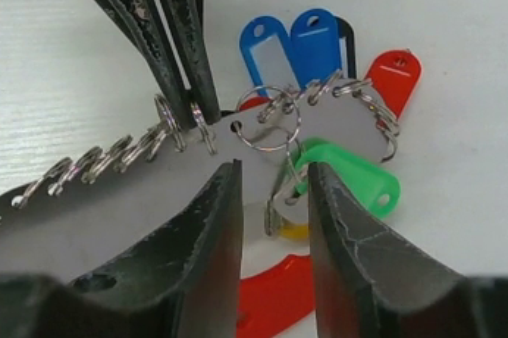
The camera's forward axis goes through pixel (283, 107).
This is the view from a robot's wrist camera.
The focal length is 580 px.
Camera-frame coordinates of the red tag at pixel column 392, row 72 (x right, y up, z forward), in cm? (4.7, 1.5, 24.9)
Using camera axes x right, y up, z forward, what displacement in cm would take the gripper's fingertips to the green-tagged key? (3.5, -1.2, 5.9)
